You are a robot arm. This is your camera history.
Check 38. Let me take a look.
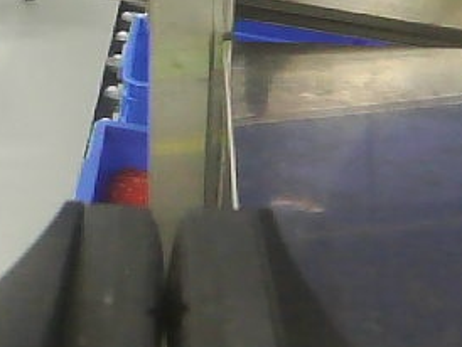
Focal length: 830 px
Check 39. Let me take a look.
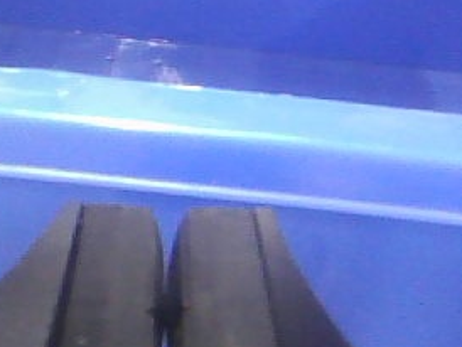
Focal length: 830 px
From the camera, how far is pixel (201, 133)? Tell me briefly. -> The camera's distance to pixel (201, 133) comes out to 6.1in.
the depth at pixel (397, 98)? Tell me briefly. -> The distance between the lens and pixel (397, 98) is 19.0in.
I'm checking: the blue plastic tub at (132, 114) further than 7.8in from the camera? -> no
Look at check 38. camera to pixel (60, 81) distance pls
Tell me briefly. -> In camera coordinates, pixel (60, 81) has a depth of 89.6in.
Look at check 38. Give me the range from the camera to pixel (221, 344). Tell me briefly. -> Pixel (221, 344) lies at roughly 3.4in from the camera.
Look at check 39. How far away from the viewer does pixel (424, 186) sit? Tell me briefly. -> Pixel (424, 186) appears at a camera distance of 6.5in.
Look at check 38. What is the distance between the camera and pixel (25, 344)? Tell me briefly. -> The depth of pixel (25, 344) is 3.2in.
